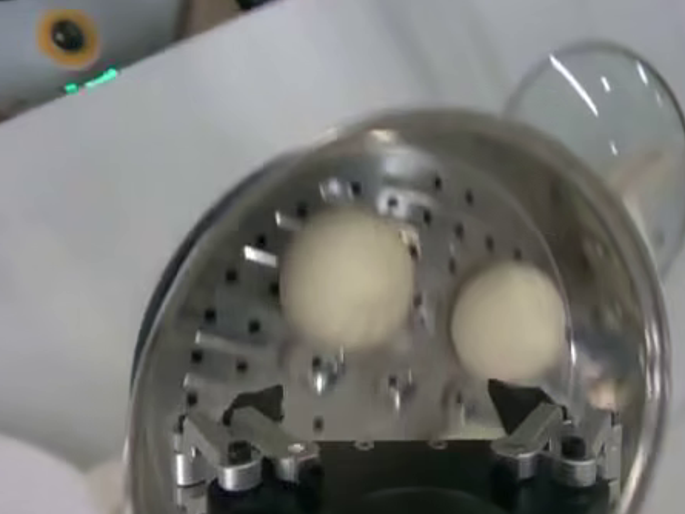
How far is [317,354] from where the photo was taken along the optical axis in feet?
0.96

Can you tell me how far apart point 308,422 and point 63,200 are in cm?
24.5

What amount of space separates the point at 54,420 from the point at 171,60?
287mm

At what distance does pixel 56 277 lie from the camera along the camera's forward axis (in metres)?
0.38

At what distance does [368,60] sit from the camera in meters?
0.46

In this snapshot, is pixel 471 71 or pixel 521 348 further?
pixel 471 71

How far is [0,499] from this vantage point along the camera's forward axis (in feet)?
1.19

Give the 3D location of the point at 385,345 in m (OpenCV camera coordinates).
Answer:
(0.027, 0.054, 0.307)

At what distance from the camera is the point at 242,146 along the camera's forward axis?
1.380 ft

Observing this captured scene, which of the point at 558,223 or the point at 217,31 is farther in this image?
the point at 217,31

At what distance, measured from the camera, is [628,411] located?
30.9 centimetres

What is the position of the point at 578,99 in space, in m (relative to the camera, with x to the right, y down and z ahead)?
(0.250, -0.167, 0.532)

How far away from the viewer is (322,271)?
253 millimetres

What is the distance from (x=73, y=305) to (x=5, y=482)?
0.13 m

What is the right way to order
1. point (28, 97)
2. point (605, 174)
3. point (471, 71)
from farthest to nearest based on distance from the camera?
point (28, 97)
point (605, 174)
point (471, 71)

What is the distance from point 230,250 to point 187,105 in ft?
0.61

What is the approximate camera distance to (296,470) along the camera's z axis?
146 millimetres

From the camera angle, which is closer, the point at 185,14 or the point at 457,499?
the point at 457,499

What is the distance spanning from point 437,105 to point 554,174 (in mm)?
217

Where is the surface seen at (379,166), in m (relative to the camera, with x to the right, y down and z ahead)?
(0.022, -0.053, 0.301)

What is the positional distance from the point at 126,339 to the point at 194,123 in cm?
17.6

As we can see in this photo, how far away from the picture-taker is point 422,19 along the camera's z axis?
47.2cm

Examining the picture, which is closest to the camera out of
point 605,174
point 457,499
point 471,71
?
point 457,499
